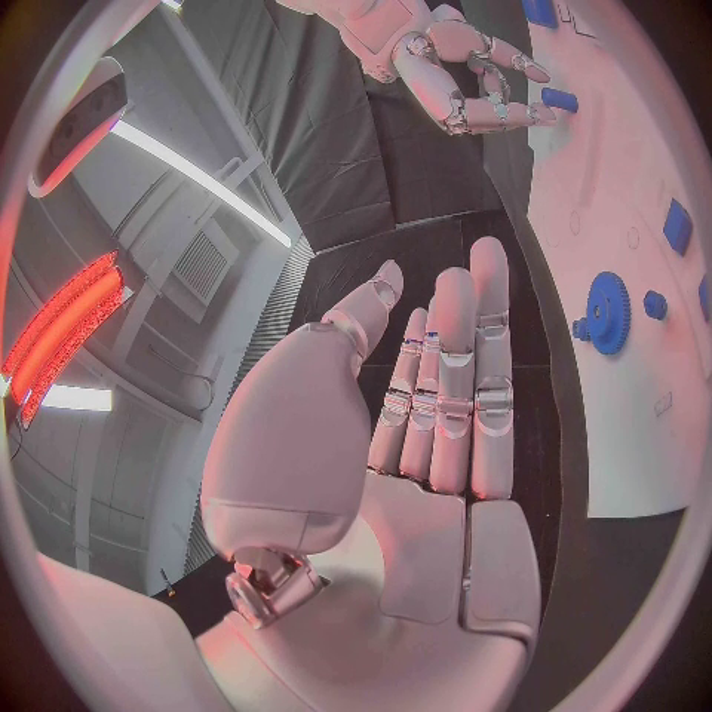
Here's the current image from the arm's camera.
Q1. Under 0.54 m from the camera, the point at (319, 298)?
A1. No.

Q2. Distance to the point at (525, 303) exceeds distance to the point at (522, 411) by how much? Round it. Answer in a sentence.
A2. My estimate is 0.12 m.

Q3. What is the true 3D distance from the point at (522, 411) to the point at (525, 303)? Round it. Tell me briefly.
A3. Best guess: 0.38 m.

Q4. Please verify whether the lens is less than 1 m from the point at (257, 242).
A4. No.

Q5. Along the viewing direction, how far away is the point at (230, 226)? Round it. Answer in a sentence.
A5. It's 1.50 m away.

